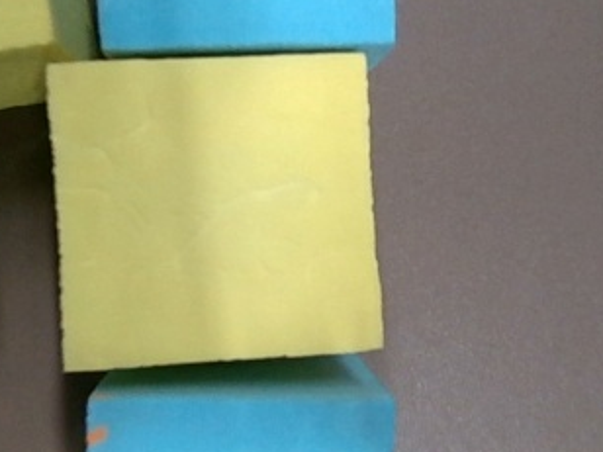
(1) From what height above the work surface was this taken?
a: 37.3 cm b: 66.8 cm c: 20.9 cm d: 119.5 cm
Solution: c
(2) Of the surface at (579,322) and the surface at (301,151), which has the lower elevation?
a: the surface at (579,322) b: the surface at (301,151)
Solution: a
